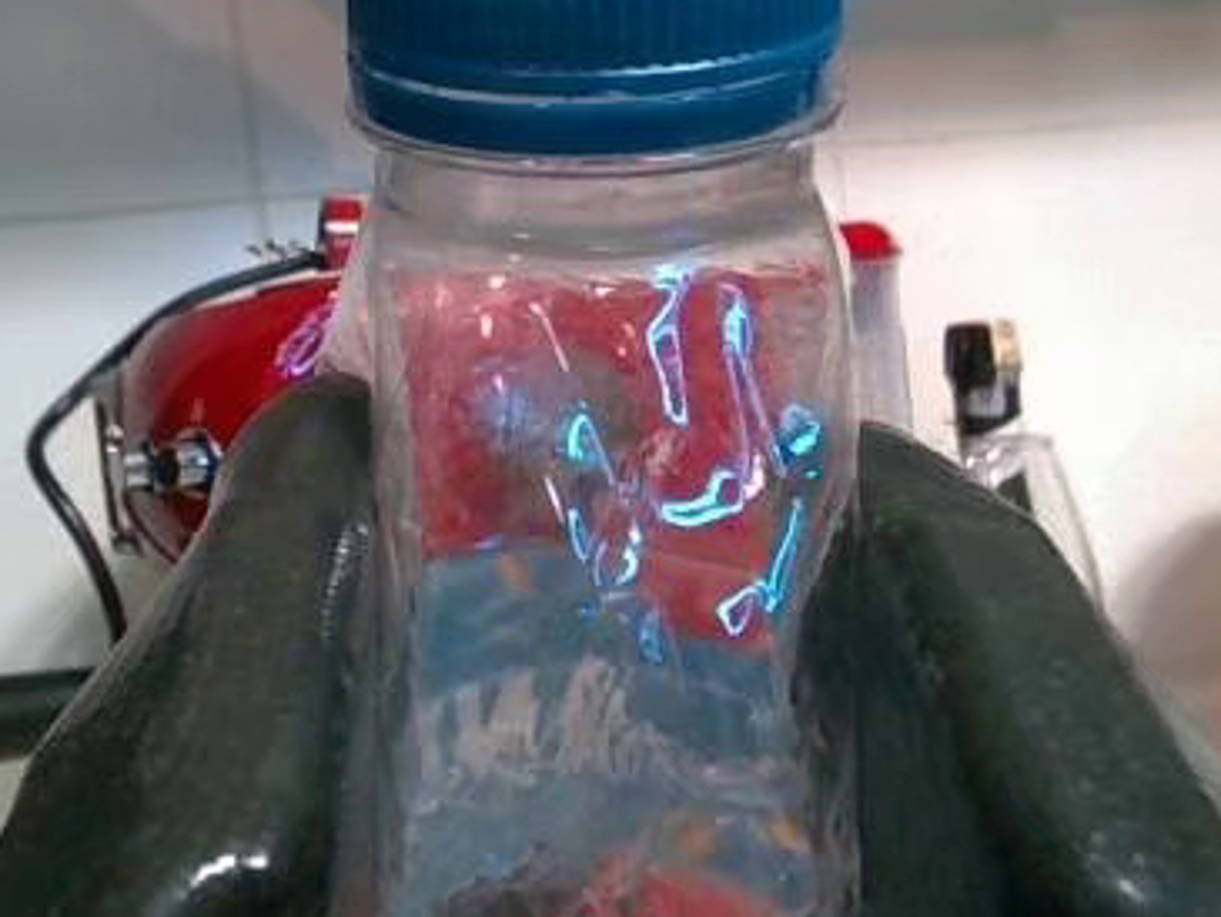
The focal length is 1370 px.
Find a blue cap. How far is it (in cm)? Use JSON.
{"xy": [597, 1], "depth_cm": 6.7}
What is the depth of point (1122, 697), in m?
0.062
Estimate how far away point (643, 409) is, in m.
0.079
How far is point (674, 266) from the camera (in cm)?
7.6
